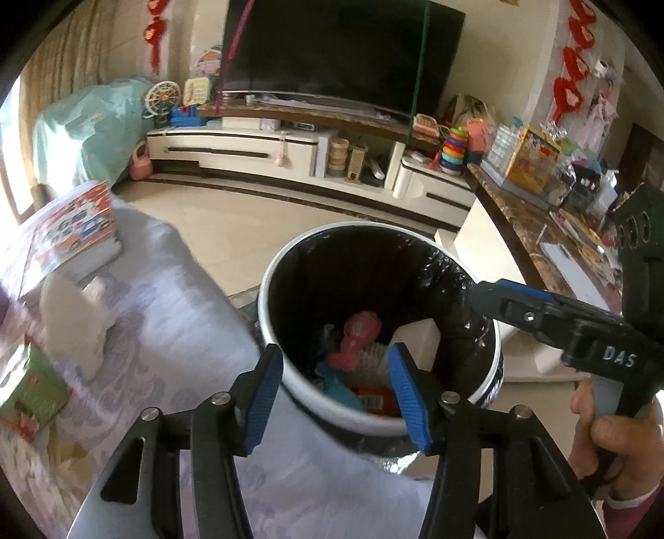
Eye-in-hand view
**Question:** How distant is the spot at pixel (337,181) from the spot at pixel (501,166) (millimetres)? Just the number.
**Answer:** 749

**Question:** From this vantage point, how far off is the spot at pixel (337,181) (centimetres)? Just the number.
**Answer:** 115.5

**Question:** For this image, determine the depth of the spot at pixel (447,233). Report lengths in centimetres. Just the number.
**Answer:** 101.3

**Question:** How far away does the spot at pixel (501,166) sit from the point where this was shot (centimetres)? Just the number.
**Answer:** 63.5

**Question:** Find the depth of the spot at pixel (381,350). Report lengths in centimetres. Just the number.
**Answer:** 27.6

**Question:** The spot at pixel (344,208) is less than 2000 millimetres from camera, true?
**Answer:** yes

